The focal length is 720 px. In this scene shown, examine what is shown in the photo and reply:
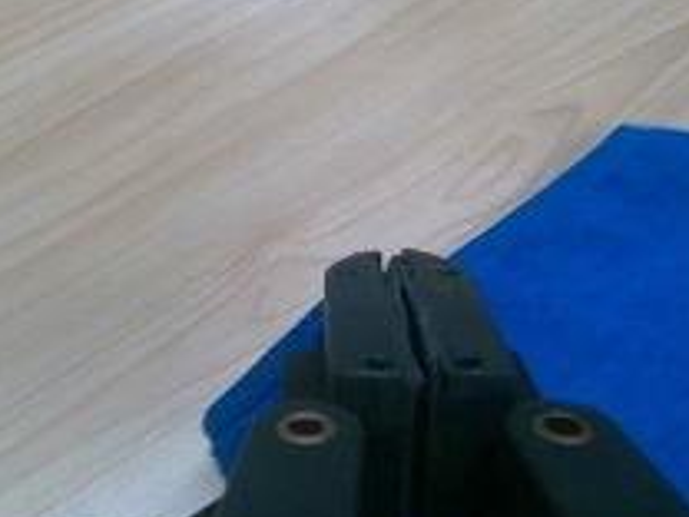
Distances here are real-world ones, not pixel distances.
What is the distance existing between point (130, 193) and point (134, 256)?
0.021 m

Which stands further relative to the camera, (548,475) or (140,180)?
(140,180)

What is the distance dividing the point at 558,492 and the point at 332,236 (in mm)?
154

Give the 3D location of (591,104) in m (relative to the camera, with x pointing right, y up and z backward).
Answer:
(0.083, 0.052, -0.245)

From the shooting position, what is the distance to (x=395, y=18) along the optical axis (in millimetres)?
253

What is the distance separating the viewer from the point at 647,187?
225mm

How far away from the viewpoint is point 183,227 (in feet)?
0.690

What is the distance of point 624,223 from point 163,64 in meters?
0.154

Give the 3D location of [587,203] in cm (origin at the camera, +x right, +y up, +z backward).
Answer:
(7.4, 1.7, -22.2)

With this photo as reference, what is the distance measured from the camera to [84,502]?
17.5 centimetres

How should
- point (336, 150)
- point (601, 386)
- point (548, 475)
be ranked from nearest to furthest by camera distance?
point (548, 475) < point (601, 386) < point (336, 150)

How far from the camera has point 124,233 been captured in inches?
8.17

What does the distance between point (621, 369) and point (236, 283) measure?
0.360 ft

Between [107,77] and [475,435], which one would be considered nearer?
[475,435]

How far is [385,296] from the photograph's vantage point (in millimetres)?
102

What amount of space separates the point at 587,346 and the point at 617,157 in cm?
6.6

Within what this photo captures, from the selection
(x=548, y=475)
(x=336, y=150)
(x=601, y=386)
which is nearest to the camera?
(x=548, y=475)

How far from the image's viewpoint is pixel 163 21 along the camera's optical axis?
0.798 ft

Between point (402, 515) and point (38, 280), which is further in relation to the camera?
point (38, 280)

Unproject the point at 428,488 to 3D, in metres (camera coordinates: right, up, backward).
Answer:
(0.009, -0.026, -0.081)

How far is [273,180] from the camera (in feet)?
0.723

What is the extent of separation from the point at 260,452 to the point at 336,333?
0.077 ft

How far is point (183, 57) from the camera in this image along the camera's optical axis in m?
0.237
